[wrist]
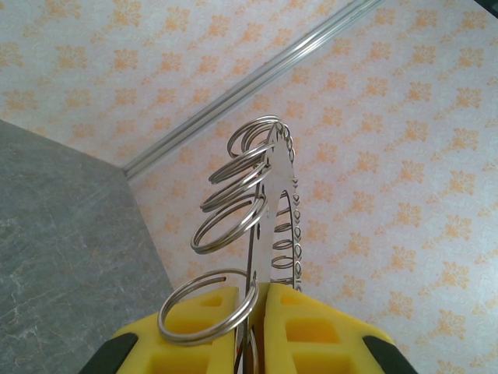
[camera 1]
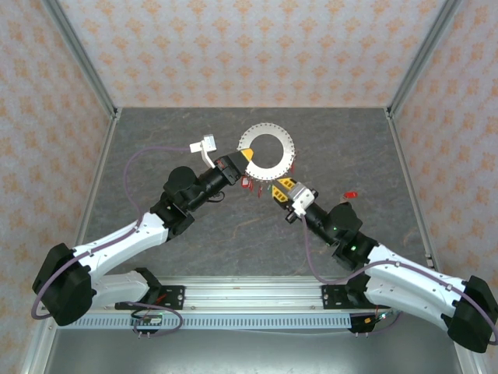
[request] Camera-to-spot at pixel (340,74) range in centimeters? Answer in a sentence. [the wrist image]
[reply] The depth is 76.3 cm.
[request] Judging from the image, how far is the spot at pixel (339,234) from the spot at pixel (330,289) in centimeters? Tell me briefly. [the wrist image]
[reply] roughly 12.2 cm
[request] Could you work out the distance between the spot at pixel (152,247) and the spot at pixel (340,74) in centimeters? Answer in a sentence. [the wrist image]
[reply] It's about 62.7 cm.
